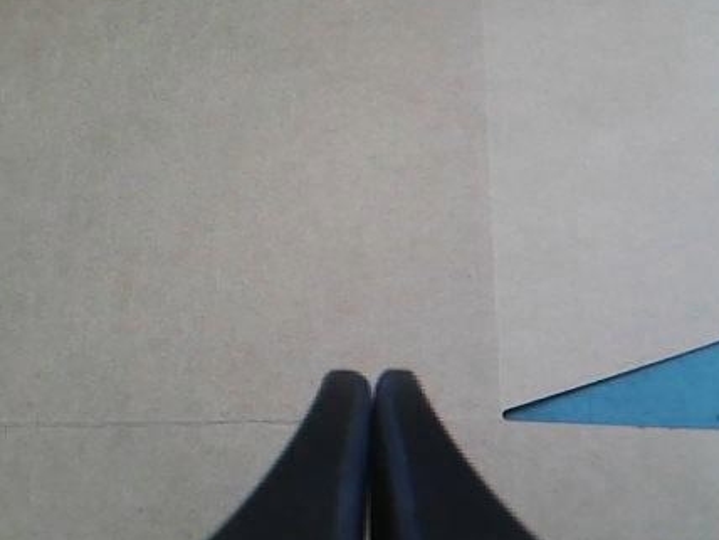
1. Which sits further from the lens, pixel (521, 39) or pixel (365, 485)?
pixel (521, 39)
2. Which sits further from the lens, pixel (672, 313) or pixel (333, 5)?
pixel (333, 5)
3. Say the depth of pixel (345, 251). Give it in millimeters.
284 mm
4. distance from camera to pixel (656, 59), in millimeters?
285 mm
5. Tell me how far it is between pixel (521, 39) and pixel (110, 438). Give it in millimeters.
198 mm
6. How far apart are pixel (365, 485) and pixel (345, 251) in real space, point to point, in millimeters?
188 mm
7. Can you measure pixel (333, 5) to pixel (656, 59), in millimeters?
121 mm
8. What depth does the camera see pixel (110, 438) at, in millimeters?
279 mm
